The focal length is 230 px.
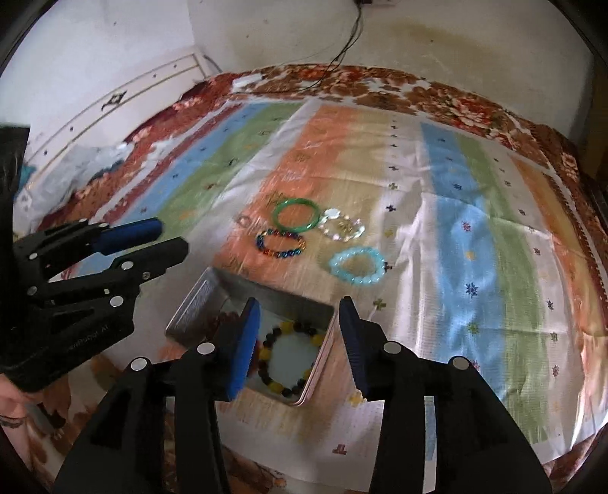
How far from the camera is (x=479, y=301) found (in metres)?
0.24

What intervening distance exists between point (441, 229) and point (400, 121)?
0.43m

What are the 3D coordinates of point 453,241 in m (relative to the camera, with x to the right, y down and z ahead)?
(0.230, -0.011, 0.303)

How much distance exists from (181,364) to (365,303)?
225mm

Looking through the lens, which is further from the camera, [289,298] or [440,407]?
[289,298]

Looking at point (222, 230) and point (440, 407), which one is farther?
point (222, 230)

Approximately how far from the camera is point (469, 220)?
32.4 cm

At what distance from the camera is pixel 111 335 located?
0.07 metres

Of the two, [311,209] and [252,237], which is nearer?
[252,237]

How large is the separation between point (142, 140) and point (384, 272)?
0.86m

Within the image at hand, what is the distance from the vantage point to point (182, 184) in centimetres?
43.0

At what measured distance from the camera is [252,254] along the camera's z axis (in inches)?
12.41

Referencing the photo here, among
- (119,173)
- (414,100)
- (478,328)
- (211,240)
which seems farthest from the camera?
(414,100)

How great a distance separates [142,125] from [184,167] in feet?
1.78

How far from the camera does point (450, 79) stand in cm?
64.4

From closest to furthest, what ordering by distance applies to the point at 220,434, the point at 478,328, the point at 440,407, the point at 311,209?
the point at 440,407 < the point at 220,434 < the point at 478,328 < the point at 311,209

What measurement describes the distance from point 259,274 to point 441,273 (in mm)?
243

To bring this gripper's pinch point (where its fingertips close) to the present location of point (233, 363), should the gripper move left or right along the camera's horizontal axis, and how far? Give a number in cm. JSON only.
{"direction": "left", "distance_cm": 2.5}

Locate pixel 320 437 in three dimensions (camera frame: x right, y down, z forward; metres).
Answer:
(0.016, 0.176, 0.165)

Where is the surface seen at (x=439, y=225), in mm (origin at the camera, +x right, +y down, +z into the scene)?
(214, -37, 324)

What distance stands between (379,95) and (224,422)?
962 millimetres

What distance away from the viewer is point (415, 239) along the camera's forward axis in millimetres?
311

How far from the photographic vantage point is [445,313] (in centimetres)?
23.9

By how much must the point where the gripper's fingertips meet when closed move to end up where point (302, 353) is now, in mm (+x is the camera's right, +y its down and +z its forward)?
(-2, 72, 95)

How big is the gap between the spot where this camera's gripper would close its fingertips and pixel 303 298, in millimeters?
67

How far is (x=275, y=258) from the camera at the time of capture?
12.13 inches

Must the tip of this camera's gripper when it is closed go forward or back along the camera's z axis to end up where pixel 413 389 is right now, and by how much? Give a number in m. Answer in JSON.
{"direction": "back", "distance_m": 0.073}
